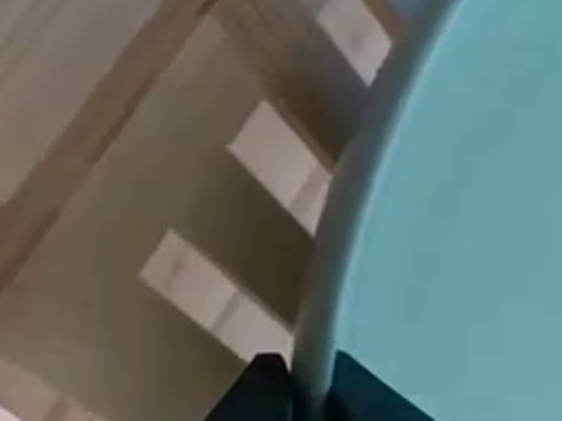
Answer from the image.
Is it the case that the spot at pixel (435,397) is closer to the camera than the spot at pixel (369,402)?
A. Yes
B. No
B. No
How far is it from the spot at pixel (45,292) over to the spot at pixel (52,94)?
A. 40mm
B. 403mm
C. 187mm
D. 87mm
C. 187mm
How far away does the spot at pixel (349,43) sit from the point where this was shot?
A. 76mm
B. 207mm
C. 126mm
D. 46mm
C. 126mm
Is it the spot at pixel (52,94) or the spot at pixel (45,292) that's closer to the camera?
A. the spot at pixel (45,292)
B. the spot at pixel (52,94)
A. the spot at pixel (45,292)
Based on this photo, what's the distance between the spot at pixel (369,402) and the spot at pixel (349,43)?
A. 65mm
B. 138mm
A. 65mm
What's the straight distance from the spot at pixel (435,397) over to the spot at pixel (279,41)?
A. 67mm
B. 301mm
C. 31mm
D. 142mm
A. 67mm
How far from the camera would you say the spot at pixel (279,41) is?
A. 201mm
B. 349mm
C. 606mm
D. 116mm
D. 116mm
What distance separates the spot at pixel (112,319) from the camera?
A. 163mm
B. 262mm
C. 101mm
D. 421mm
C. 101mm
